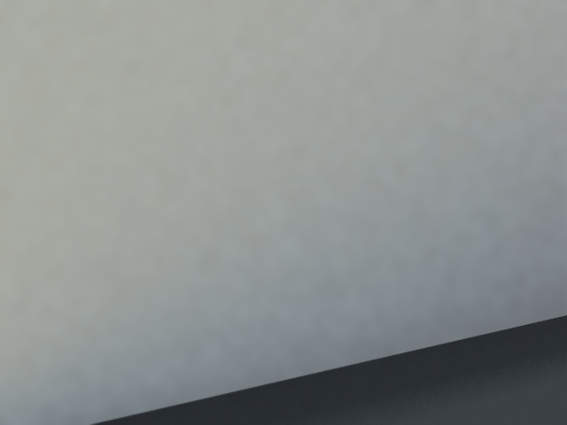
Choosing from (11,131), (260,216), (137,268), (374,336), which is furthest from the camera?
(374,336)

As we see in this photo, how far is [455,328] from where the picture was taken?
41.3 cm

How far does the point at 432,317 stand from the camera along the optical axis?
0.40 metres

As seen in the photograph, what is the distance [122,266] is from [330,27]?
0.08m

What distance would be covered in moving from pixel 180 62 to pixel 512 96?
0.13 meters

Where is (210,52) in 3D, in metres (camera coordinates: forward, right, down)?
(0.325, -0.017, -0.036)

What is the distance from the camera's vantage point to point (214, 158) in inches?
13.02

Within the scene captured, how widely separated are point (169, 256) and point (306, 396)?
5.2 cm

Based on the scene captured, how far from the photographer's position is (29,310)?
0.975 ft

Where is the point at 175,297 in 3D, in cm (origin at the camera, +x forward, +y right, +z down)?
(32.8, -2.5, 1.9)

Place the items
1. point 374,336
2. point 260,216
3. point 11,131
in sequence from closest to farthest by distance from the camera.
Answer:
1. point 11,131
2. point 260,216
3. point 374,336

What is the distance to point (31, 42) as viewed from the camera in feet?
0.94

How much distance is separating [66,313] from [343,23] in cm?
10.6

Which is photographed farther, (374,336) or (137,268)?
(374,336)

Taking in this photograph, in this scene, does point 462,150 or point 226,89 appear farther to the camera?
point 462,150

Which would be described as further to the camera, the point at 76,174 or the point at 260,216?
the point at 260,216

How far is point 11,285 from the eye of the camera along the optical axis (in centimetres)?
29.3

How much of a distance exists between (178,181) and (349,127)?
0.196 feet

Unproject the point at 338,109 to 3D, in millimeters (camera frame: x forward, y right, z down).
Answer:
(361, 14, -26)

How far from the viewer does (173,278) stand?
1.071ft

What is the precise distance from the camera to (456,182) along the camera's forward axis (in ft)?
1.32

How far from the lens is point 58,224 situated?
300mm

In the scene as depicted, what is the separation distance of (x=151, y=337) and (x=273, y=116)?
6.1 cm
